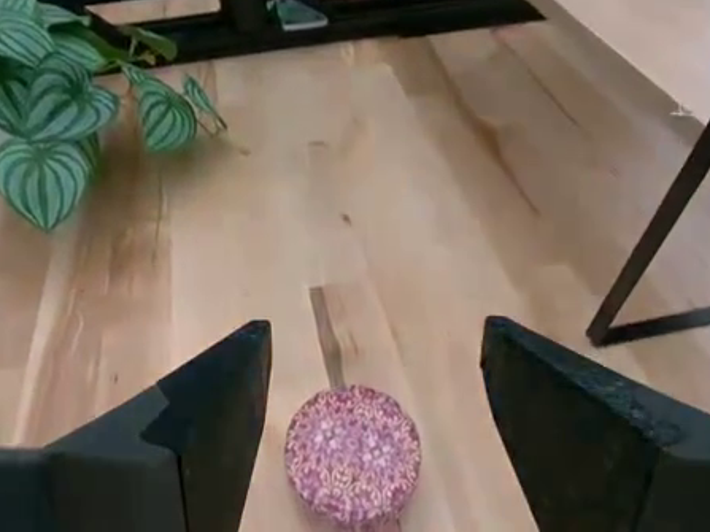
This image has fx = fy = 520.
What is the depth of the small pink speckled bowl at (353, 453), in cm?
22.7
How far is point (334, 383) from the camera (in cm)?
29.6
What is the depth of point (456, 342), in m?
0.31
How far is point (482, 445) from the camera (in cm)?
26.8
